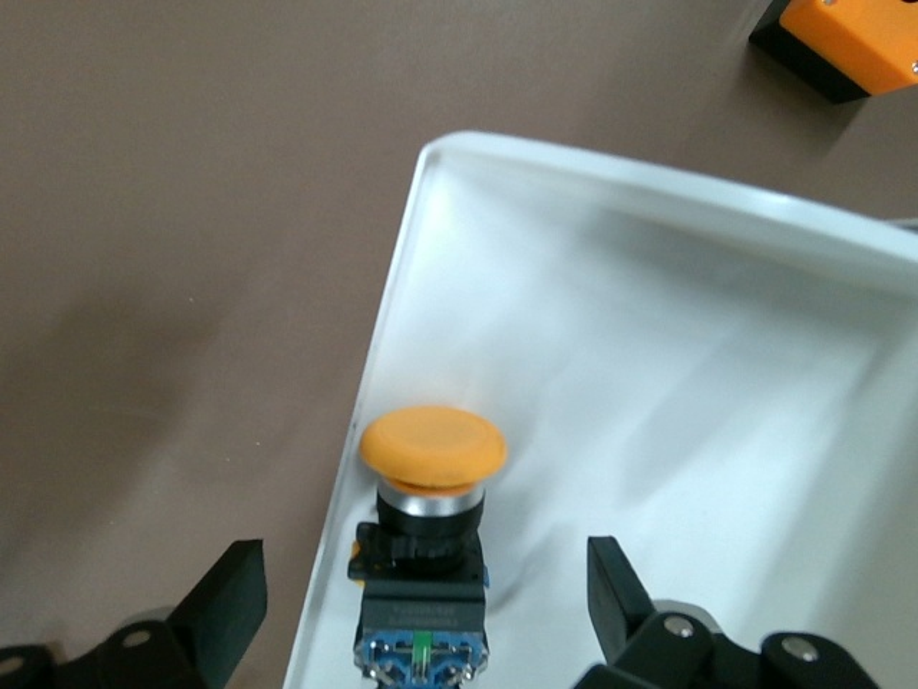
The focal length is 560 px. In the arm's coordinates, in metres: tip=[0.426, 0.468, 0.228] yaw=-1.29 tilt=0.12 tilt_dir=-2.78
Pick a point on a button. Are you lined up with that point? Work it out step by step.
Button: pixel (432, 495)
Going straight down, the gripper lands at: (430, 482)
Error right in the image: about 0.000 m
Error up in the image: about -0.006 m
Image right, in the arm's axes = (cos(yaw), sin(yaw)) = (cos(-1.29), sin(-1.29)) = (0.277, -0.961)
Image up, in the arm's axes = (-sin(yaw), cos(yaw)) = (0.961, 0.277)
Move = error right * image right + error up * image up = 0.000 * (0.277, -0.961) + (-0.006) * (0.961, 0.277) = (-0.006, -0.002) m
New position = tip + move = (0.426, 0.468) + (-0.006, -0.002) = (0.420, 0.466) m
Length of the move = sqrt((-0.006)^2 + (-0.002)^2) = 0.006 m
Lined up (within 0.02 m)? 0.006 < 0.02, so yes
